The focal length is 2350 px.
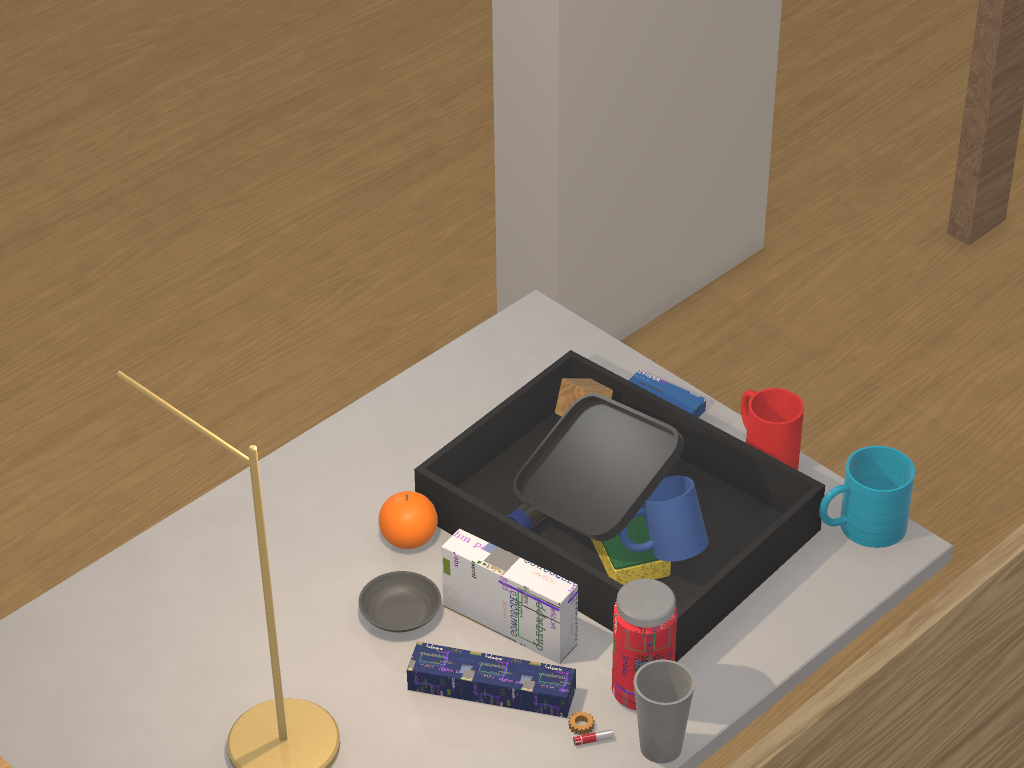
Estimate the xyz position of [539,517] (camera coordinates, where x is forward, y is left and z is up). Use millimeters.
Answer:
(2865, -33, -163)

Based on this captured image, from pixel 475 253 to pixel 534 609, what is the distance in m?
2.168

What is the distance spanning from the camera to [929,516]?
419.3 centimetres

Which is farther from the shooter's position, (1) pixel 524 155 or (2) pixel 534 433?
(1) pixel 524 155

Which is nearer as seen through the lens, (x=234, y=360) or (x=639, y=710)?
(x=639, y=710)

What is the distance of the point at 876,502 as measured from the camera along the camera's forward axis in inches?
111.11

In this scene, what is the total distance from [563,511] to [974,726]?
0.743 metres

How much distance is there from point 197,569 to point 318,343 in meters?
1.755

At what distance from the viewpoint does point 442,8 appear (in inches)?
217.59

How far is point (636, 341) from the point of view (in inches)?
180.18

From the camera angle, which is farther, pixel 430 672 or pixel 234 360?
pixel 234 360

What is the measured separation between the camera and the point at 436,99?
5232 millimetres

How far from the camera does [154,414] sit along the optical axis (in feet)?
14.512

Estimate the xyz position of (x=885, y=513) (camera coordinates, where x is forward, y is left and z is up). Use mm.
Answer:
(2833, -450, -156)

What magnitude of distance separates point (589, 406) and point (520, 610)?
0.323 metres

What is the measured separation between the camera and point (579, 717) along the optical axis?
2.657 meters

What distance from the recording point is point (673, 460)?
276.0 cm
